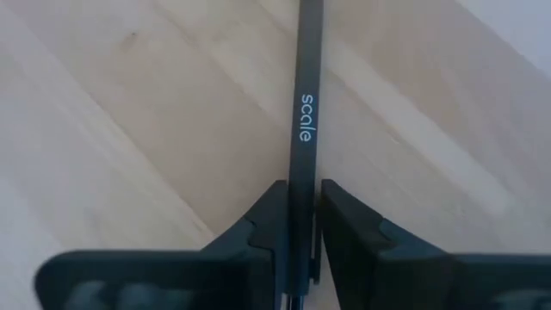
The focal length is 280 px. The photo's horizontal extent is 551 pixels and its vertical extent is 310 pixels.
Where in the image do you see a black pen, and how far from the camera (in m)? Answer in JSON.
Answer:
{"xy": [303, 96], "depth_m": 0.089}

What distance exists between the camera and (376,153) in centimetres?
8.7

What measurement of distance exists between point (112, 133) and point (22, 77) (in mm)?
36

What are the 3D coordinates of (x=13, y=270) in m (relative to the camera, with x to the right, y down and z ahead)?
(-0.082, 0.036, 0.086)

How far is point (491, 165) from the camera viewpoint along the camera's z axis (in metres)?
0.086

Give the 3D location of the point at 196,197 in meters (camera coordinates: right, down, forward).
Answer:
(-0.025, 0.013, 0.087)

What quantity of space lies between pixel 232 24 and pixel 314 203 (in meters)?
0.064

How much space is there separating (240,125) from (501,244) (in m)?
0.089

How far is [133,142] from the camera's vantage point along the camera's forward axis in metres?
0.088

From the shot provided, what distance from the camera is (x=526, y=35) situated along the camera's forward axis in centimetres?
8.9

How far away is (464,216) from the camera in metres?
0.085

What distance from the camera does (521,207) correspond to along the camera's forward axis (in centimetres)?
8.5

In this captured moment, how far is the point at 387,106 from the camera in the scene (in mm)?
88

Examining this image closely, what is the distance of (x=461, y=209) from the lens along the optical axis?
0.085m
